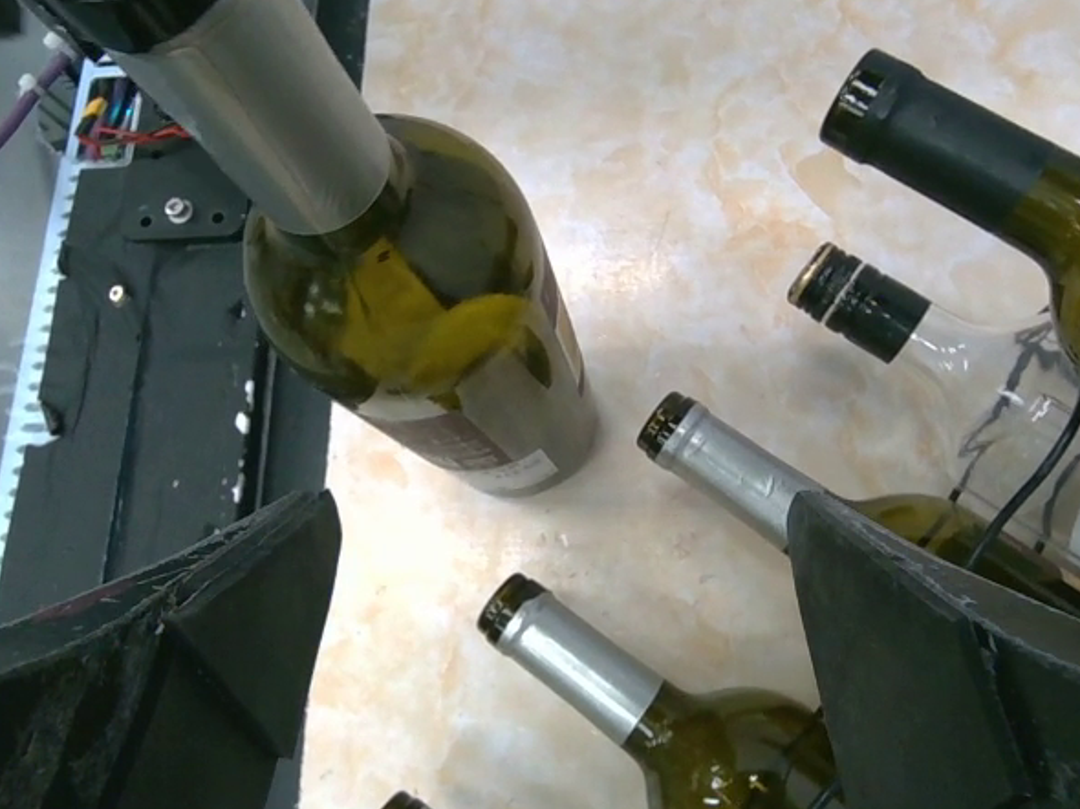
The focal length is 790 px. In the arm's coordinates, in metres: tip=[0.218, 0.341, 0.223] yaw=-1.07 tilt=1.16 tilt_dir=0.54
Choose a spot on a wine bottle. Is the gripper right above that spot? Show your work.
Wine bottle: at (729, 745)
Spot straight below the gripper: (603, 583)
Error right in the picture ≈ 0.046 m
Error up in the picture ≈ -0.058 m
Picture right, in the arm's axes = (cos(yaw), sin(yaw)) = (cos(-1.07), sin(-1.07)) = (0.480, -0.877)
Picture up, in the arm's axes = (-sin(yaw), cos(yaw)) = (0.877, 0.480)
Move = error right × picture right + error up × picture up = 0.046 × (0.480, -0.877) + (-0.058) × (0.877, 0.480) = (-0.029, -0.068) m
New position = tip + move = (0.218, 0.341) + (-0.029, -0.068) = (0.189, 0.273) m
Length of the move = √((-0.029)² + (-0.068)²) = 0.074 m
Lined up (within 0.02 m)? 0.074 ≥ 0.02, so no
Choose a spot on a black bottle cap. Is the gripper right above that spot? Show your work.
Black bottle cap: at (676, 405)
Spot straight below the gripper: (603, 583)
Error right in the picture ≈ 0.031 m
Error up in the picture ≈ 0.061 m
Picture right, in the arm's axes = (cos(yaw), sin(yaw)) = (cos(-1.07), sin(-1.07)) = (0.480, -0.877)
Picture up, in the arm's axes = (-sin(yaw), cos(yaw)) = (0.877, 0.480)
Move = error right × picture right + error up × picture up = 0.031 × (0.480, -0.877) + 0.061 × (0.877, 0.480) = (0.068, 0.002) m
New position = tip + move = (0.218, 0.341) + (0.068, 0.002) = (0.286, 0.343) m
Length of the move = √(0.068² + 0.002²) = 0.068 m
Lined up (within 0.02 m)? 0.068 ≥ 0.02, so no
